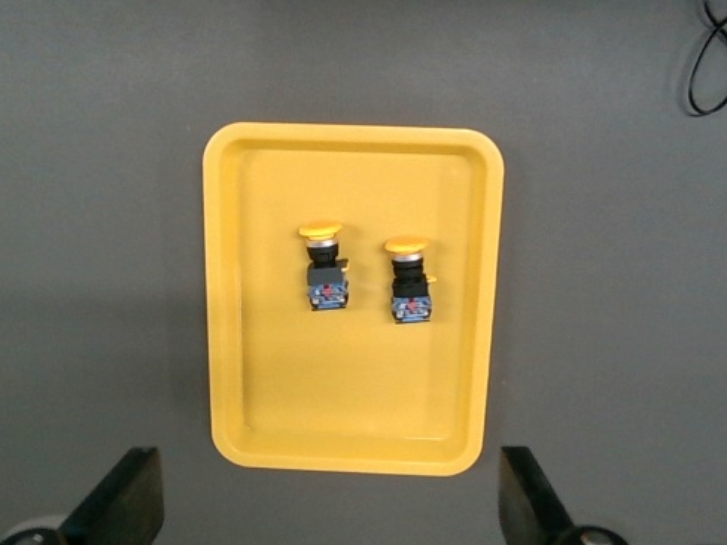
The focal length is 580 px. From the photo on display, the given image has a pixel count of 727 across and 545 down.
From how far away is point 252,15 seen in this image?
50.9 centimetres

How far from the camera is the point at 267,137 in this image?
0.506m

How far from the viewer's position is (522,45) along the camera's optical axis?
50.5cm

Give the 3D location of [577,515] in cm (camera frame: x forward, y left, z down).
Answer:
(60.4, -22.3, 25.5)

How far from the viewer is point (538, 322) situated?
0.560m

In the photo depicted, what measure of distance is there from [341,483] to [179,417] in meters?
0.183

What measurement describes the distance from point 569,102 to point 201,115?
335mm

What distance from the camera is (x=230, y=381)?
1.863ft

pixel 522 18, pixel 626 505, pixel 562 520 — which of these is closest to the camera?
pixel 562 520

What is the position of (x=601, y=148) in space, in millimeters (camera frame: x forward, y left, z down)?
(522, -216, -113)

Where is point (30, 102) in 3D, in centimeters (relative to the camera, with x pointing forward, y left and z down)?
(53.3, 31.4, -16.1)

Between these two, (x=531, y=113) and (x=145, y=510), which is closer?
(x=145, y=510)

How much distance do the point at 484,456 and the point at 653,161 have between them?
32.9cm

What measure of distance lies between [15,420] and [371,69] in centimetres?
51.7

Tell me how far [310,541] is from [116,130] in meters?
0.468

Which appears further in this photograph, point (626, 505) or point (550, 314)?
point (626, 505)

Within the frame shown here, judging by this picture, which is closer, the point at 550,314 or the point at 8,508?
the point at 550,314

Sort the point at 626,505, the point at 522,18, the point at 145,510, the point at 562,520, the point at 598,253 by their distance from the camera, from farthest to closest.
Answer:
the point at 626,505
the point at 598,253
the point at 522,18
the point at 145,510
the point at 562,520

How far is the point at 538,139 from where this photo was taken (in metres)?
0.522

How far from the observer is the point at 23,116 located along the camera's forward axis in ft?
1.761

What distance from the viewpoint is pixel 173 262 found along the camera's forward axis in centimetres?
56.3

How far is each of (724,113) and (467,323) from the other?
0.974 feet

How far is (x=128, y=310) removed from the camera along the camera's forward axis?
57.5 centimetres
